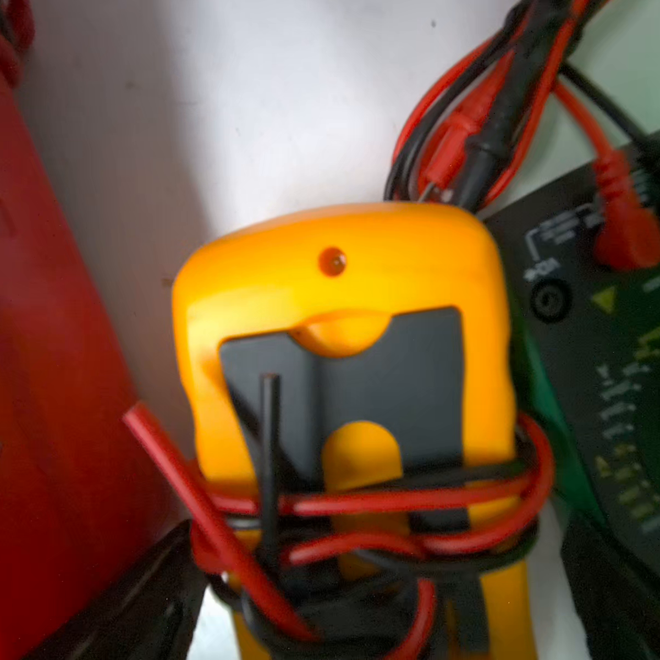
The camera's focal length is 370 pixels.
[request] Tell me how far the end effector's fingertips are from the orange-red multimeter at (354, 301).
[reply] About 62 millimeters.
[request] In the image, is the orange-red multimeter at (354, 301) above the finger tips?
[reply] Yes.
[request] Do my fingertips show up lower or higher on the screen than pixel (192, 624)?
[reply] Higher.
